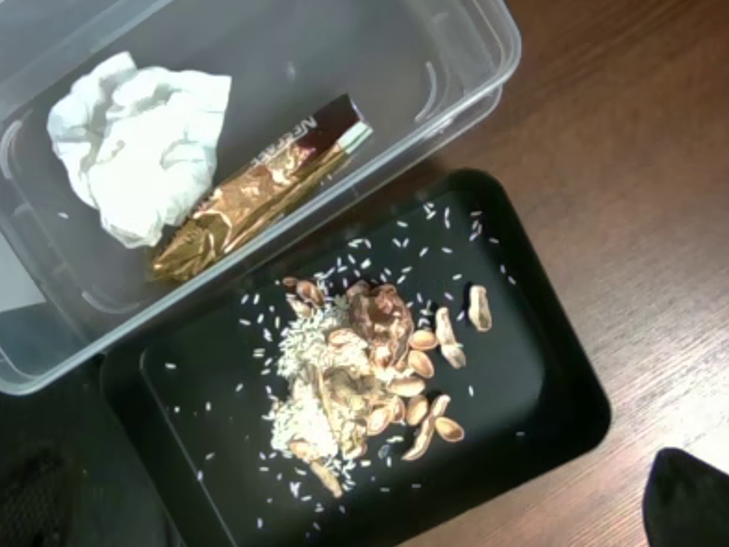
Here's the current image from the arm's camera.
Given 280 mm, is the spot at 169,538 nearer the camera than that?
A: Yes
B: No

B

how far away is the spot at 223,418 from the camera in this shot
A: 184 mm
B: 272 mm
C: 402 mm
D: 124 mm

C

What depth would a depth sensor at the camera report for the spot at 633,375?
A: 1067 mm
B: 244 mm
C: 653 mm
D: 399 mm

D

